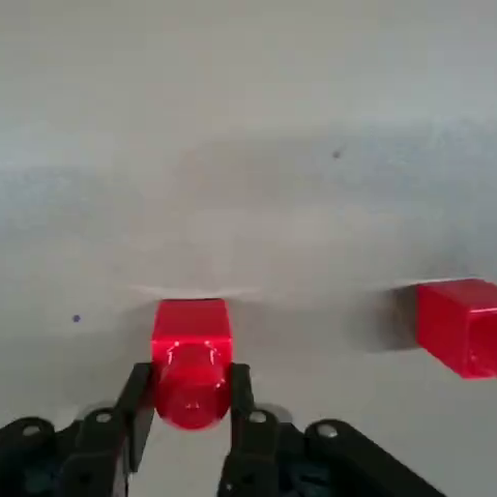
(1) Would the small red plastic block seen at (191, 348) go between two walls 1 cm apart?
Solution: no
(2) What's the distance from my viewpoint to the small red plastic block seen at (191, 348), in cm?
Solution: 14.6 cm
